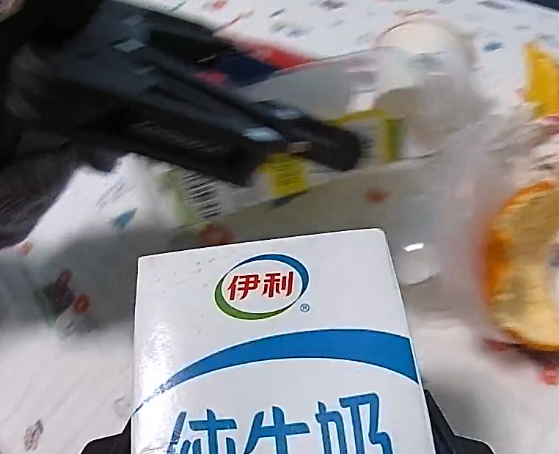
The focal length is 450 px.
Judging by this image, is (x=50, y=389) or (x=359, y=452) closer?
(x=359, y=452)

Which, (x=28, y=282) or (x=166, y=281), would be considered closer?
(x=166, y=281)

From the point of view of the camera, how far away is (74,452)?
17.1 centimetres

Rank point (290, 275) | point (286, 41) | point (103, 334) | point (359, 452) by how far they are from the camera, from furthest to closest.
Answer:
point (286, 41)
point (103, 334)
point (290, 275)
point (359, 452)

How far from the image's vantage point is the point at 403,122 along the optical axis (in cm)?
20.0

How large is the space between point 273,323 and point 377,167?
5.12 inches

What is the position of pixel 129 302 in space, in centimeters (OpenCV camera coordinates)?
(-8.0, 3.9, 22.8)

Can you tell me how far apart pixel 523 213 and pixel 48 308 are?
0.818 ft

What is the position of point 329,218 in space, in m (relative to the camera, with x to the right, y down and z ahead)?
(0.027, -0.005, 0.248)

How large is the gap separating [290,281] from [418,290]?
4.74 inches

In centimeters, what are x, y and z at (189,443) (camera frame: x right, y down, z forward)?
(-1.8, 4.3, 8.2)

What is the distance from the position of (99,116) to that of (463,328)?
0.552 ft

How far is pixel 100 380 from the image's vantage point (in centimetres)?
19.7

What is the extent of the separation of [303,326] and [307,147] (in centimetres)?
9.4

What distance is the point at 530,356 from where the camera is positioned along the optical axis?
0.170 meters

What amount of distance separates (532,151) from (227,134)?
0.169m

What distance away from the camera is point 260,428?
0.084 metres

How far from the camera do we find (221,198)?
7.95 inches

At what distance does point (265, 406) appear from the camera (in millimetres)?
86

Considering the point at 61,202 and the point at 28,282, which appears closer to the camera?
the point at 28,282

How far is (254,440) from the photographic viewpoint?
0.270 ft

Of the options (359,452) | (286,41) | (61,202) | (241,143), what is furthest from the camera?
(286,41)

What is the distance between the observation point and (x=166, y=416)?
86mm
